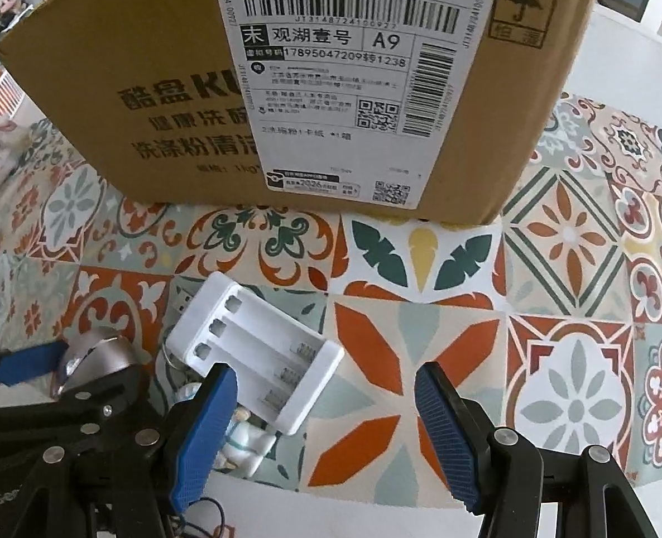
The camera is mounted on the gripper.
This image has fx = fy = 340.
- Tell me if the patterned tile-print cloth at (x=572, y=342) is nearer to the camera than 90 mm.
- No
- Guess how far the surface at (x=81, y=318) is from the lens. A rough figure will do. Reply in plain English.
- I'd say 187 mm.
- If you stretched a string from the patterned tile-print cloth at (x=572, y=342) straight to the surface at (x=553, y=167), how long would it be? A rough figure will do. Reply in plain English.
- Around 114 mm, point to point.
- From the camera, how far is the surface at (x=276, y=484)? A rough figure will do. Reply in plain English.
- Close to 141 mm.
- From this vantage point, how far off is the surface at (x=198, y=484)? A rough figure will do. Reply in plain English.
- Its depth is about 73 mm.
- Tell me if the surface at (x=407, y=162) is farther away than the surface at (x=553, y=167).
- No
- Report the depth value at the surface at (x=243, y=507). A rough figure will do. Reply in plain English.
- I'd estimate 137 mm.
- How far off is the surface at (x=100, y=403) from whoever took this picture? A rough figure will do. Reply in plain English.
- Estimated at 112 mm.
